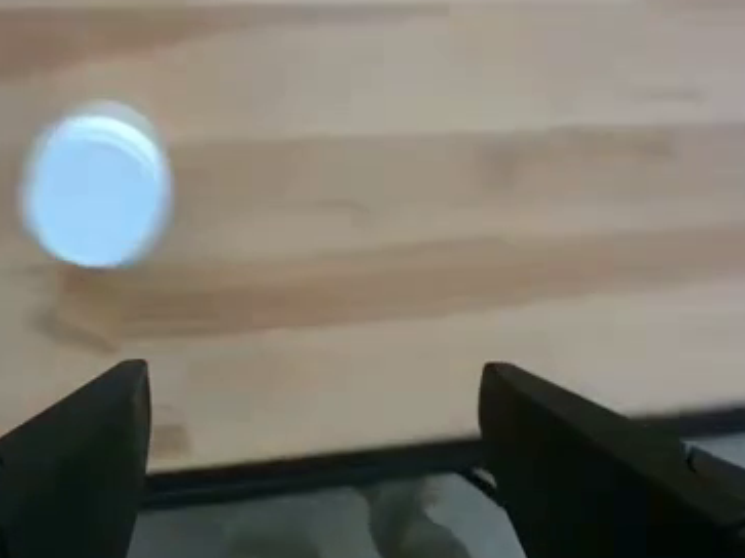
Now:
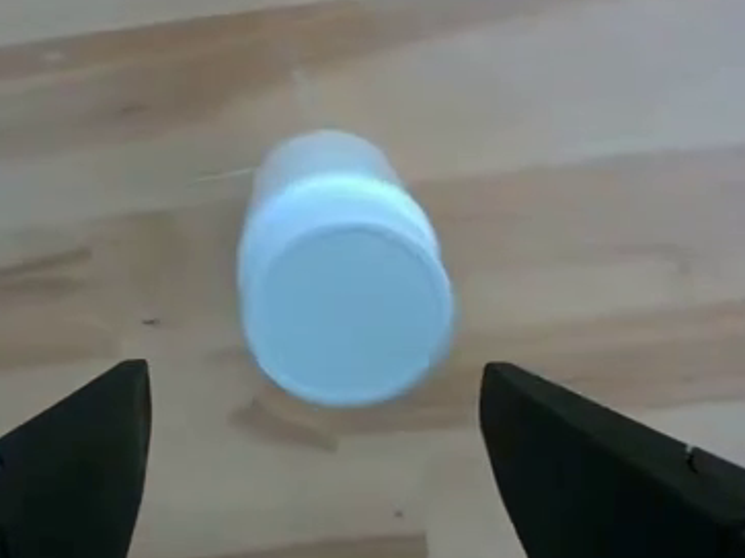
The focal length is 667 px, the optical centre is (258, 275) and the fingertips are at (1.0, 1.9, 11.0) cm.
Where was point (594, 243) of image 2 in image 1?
[299, 197]
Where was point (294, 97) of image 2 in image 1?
[84, 74]
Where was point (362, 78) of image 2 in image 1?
[134, 65]
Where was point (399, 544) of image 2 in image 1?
[166, 435]
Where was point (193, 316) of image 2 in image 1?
[0, 239]
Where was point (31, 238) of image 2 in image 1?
out of view
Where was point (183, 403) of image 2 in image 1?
out of view
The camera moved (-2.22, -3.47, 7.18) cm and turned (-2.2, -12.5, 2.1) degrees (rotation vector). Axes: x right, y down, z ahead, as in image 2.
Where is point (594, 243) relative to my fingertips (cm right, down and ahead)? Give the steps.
In image 1: (299, 197)
Lens distortion: small
With the camera's turn undone = (299, 197) rotated by (2.2, 12.5, -2.1) degrees = (447, 163)
Disparity in x = 447 - 594 = -147 px
Pixels from centre = 447 - 258 = 189 px
Depth = (focal length * move right - pixels from centre * move ahead) / disparity = (667 * (-2.22) - 189 * 7.18) / (-147) = (-1480.74 - 1357.02) / (-147) = -2837.76 / (-147) = 19.3 cm
Right of the camera = (x - centre x) * depth / focal length = (594 - 258) * 19.3 / 667 = 9.7 cm
Down from the camera = (y - centre y) * depth / focal length = (243 - 275) * 19.3 / 667 = -0.9 cm
From the fingertips = (right, down, depth) - fingertips = (9.7, -0.9, 19.3) - (1.0, 1.9, 11.0) = (8.7, -2.8, 8.3) cm
If I closed now, would that point be between the fingertips? no
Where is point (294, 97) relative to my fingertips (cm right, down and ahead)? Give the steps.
In image 1: (84, 74)
Lens distortion: small
With the camera's turn undone = (84, 74) rotated by (2.2, 12.5, -2.1) degrees = (225, 57)
Disparity in x = 225 - 294 = -69 px
Pixels from centre = 225 - 258 = -33 px
Depth = (focal length * move right - pixels from centre * move ahead) / disparity = (667 * (-2.22) - (-33) * 7.18) / (-69) = (-1480.74 - (-236.94)) / (-69) = -1243.8 / (-69) = 18.0 cm
Right of the camera = (x - centre x) * depth / focal length = (294 - 258) * 18.0 / 667 = 1.0 cm
Down from the camera = (y - centre y) * depth / focal length = (97 - 275) * 18.0 / 667 = -4.8 cm
From the fingertips = (right, down, depth) - fingertips = (1.0, -4.8, 18.0) - (1.0, 1.9, 11.0) = (0.0, -6.7, 7.0) cm
If I closed now, would that point be between the fingertips? no
